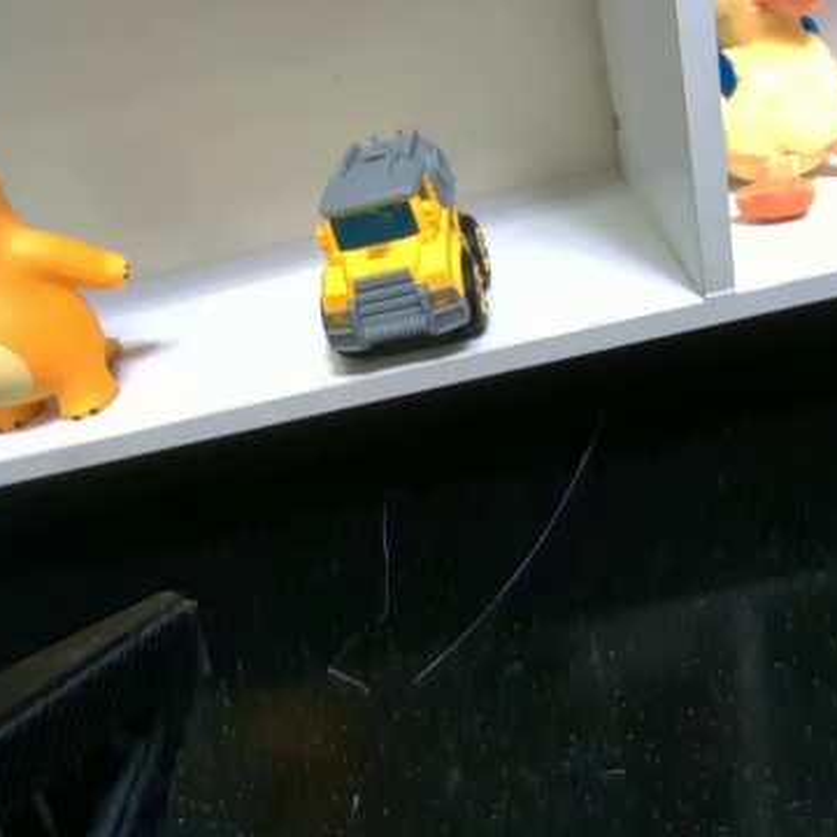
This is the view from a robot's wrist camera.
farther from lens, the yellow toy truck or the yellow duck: the yellow duck
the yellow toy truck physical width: 6.8 cm
